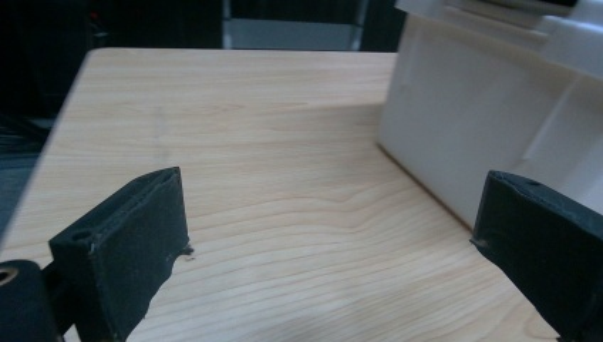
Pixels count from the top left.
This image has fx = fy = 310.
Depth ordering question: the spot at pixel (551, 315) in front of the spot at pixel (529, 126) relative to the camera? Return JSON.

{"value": true}

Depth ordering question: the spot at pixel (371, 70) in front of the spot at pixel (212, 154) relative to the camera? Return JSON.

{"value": false}

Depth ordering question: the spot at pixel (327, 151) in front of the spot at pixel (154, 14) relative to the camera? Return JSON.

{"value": true}

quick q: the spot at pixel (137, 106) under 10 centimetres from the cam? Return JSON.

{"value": false}

